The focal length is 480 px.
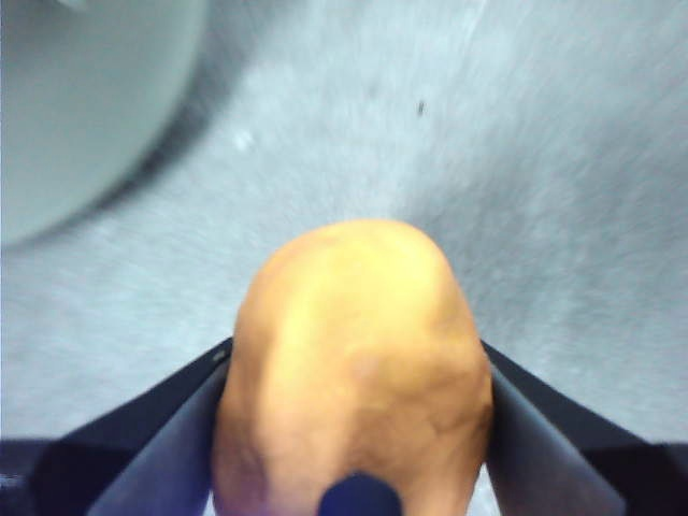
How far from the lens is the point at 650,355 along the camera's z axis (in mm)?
215

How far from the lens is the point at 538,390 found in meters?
0.108

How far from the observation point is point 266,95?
0.240 m

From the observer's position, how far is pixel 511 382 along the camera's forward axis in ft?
0.371

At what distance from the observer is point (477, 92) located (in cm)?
23.1

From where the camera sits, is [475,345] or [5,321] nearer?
[475,345]

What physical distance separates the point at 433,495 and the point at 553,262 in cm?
15.8

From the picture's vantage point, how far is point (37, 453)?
0.216ft

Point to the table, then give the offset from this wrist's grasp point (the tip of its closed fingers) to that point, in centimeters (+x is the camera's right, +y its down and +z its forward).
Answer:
(536, 162), offset (8.6, -6.9, 9.2)

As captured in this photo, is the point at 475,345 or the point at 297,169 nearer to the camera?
the point at 475,345

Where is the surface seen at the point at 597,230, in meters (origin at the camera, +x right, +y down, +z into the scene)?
(0.111, -0.012, 0.221)

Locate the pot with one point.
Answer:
(87, 108)

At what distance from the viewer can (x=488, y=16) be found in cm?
23.3

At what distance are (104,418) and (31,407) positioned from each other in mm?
192

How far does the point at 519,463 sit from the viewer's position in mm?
100

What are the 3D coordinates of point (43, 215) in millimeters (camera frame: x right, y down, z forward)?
(-126, -17, 199)

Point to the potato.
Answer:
(355,367)

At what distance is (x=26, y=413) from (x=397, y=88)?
241 mm

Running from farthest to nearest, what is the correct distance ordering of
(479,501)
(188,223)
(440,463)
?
(188,223) > (479,501) > (440,463)
